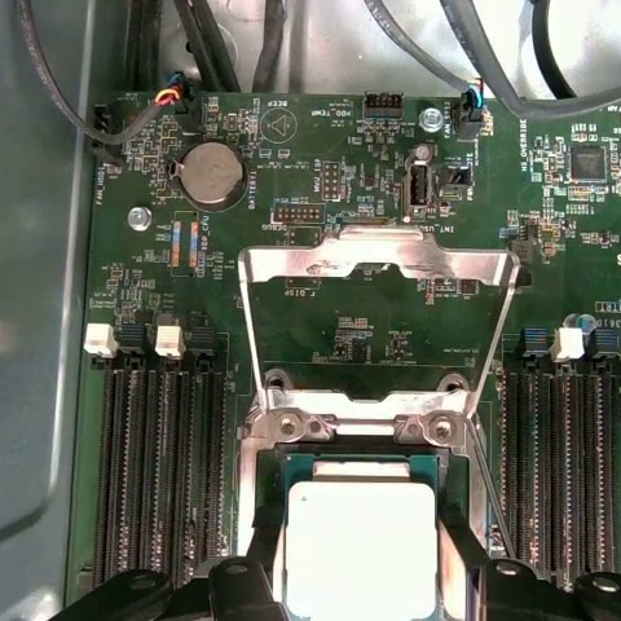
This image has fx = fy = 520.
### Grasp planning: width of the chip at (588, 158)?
Around 0.4 inches across.

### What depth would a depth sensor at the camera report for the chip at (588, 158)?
Looks like 6.6 inches.

